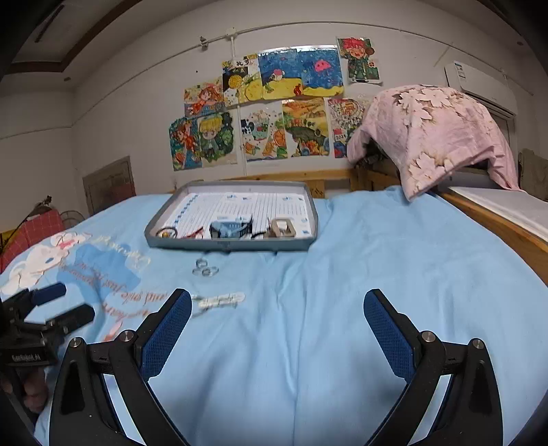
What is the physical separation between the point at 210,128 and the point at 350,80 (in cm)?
92.9

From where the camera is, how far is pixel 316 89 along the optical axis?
1025mm

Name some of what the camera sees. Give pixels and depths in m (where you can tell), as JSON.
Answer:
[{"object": "wooden bed rail", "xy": [496, 226]}, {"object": "shallow grey box tray", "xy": [229, 243], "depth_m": 0.361}, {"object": "pink floral cloth", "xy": [435, 137], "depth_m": 0.361}, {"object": "white hair clip", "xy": [221, 299], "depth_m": 0.246}]

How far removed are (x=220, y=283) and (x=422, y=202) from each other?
0.41 m

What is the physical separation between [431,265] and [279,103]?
47.76 inches

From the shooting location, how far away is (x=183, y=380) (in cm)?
14.1

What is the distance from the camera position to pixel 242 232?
0.40 meters

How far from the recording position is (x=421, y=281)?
17.4cm

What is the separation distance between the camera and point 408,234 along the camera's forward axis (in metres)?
0.27

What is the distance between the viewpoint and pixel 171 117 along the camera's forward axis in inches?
47.47

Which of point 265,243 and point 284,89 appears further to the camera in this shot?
point 284,89

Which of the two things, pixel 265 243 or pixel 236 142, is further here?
pixel 236 142

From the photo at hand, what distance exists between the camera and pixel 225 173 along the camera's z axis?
1299 mm

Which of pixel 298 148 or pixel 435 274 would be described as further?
pixel 298 148

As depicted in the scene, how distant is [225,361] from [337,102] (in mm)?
1300

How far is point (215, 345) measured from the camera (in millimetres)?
179

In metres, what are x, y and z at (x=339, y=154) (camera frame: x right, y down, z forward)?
(0.375, -0.451, 1.149)

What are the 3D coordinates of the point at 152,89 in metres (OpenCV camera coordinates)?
(-0.951, -1.092, 1.132)
